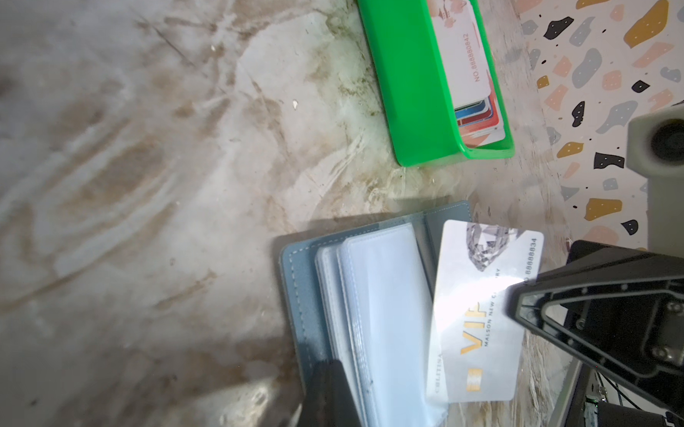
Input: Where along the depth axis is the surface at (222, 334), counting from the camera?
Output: about 7.8 centimetres
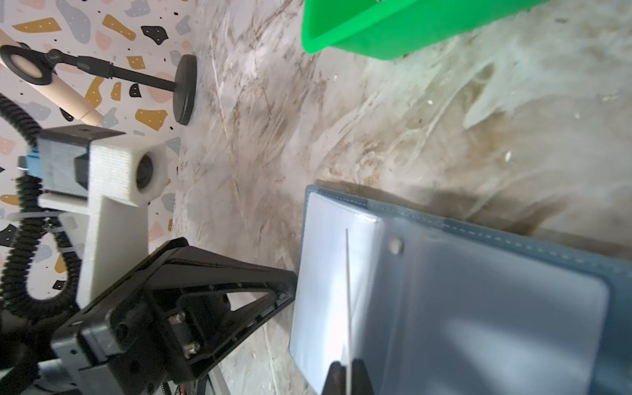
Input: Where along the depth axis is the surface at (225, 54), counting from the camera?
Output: about 39.4 centimetres
